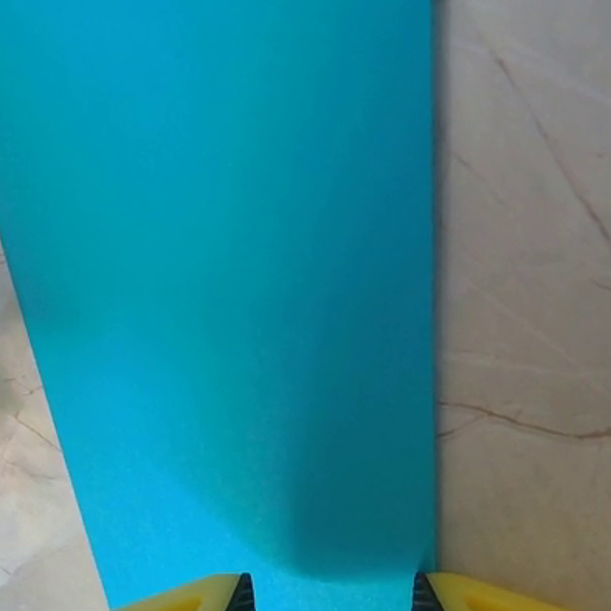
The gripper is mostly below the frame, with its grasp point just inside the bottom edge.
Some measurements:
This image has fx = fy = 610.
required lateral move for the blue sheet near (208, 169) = Left
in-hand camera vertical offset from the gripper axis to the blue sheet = 6.1 centimeters up
